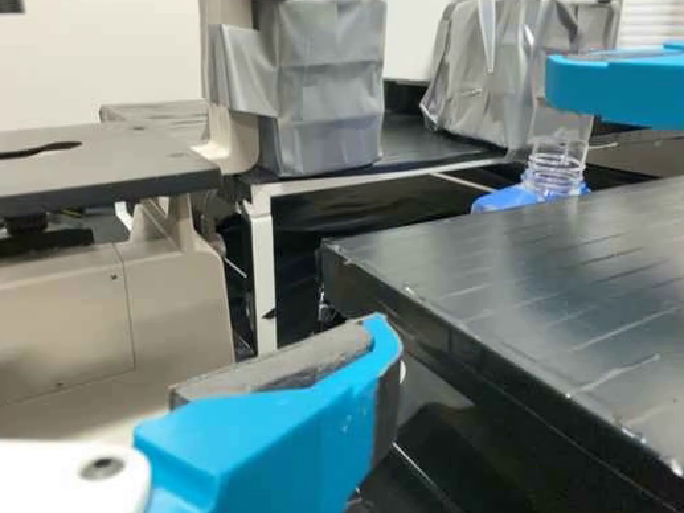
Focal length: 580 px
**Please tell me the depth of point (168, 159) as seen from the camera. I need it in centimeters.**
Maybe 32.6 centimeters.

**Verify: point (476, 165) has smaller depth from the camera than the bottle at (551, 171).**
no

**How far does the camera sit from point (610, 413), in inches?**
That's 6.2 inches.

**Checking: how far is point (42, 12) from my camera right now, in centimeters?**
Somewhere near 77.9 centimeters.

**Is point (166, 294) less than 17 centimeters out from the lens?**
no

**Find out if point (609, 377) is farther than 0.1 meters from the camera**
yes

